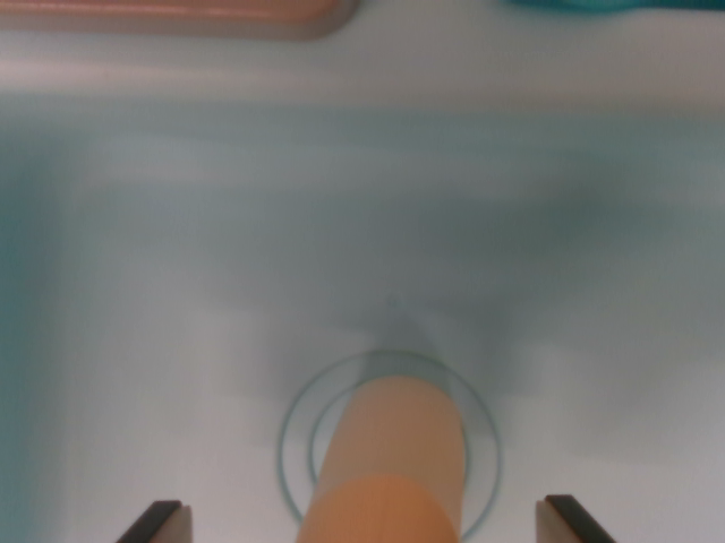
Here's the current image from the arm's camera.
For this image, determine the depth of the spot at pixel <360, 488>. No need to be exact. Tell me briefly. Looking through the camera, the spot at pixel <360, 488> is about 0.11 m away.
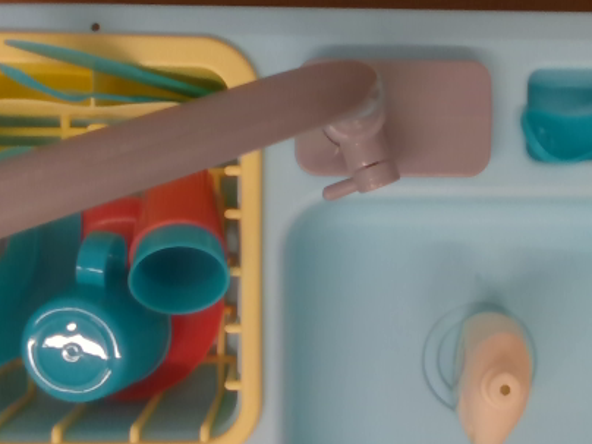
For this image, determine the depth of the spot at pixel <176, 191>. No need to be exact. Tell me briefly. Looking through the camera, the spot at pixel <176, 191> is about 0.40 m away.
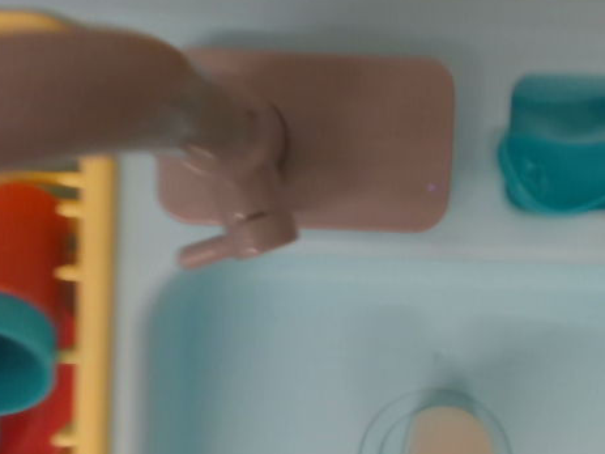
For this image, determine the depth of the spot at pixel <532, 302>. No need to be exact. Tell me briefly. Looking through the camera, the spot at pixel <532, 302> is about 0.30 m away.
